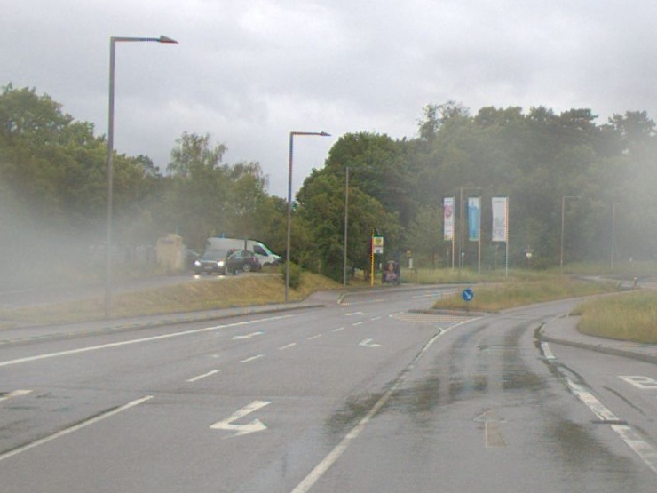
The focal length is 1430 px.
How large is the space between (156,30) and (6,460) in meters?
34.0

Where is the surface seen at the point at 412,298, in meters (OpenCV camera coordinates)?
(4.09, 2.38, 70.04)

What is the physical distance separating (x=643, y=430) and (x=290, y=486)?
5460 mm

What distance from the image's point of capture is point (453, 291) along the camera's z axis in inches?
3046

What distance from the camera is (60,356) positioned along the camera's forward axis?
79.9 ft

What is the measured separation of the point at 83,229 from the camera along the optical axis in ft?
235

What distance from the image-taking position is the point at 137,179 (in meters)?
79.4

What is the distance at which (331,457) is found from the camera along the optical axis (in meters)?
12.6

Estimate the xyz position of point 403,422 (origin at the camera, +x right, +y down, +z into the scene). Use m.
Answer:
(0.80, 1.81, 15.48)

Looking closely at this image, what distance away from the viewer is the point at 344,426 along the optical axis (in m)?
14.9

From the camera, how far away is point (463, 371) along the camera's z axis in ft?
230

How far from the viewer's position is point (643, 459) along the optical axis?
12309 millimetres

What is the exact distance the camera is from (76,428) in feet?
47.4

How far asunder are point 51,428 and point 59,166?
53.2 m

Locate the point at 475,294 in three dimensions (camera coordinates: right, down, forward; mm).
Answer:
(7929, 2479, 77313)
